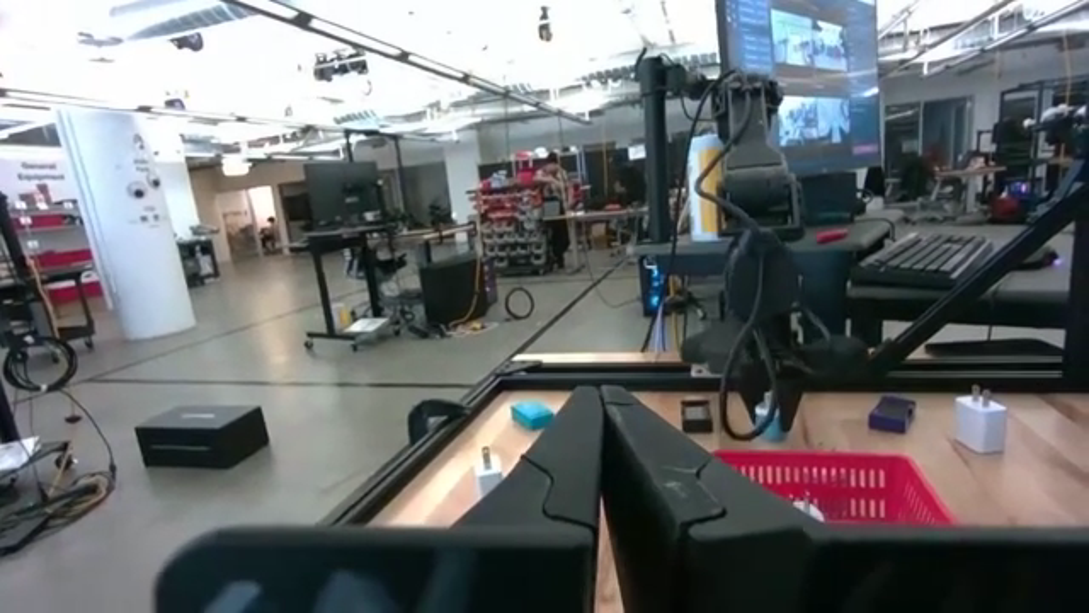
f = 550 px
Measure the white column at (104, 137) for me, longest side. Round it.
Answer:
The true length of the white column at (104, 137), not its pixel size, is 6 feet.
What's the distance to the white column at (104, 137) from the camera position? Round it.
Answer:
Seen from the camera, the white column at (104, 137) lies at a depth of 14 feet.
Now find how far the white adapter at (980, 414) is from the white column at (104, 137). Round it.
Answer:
The real-world distance between the white column at (104, 137) and the white adapter at (980, 414) is approximately 19 feet.
